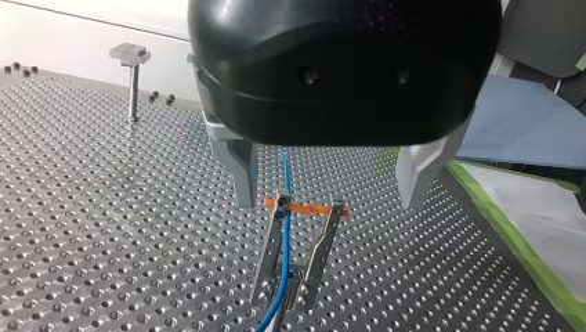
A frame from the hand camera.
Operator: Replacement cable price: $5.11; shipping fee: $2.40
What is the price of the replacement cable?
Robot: $5.11
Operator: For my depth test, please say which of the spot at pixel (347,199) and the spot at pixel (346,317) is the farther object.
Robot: the spot at pixel (347,199)
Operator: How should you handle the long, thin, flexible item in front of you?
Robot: Grip it gently and avoid kinking it
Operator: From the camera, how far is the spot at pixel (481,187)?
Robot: 75 centimeters
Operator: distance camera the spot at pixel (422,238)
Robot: 53 centimeters
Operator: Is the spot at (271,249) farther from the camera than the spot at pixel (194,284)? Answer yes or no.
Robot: no
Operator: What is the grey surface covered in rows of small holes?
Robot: A perforated metal tabletop
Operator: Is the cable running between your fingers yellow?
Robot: No, the cable is blue.
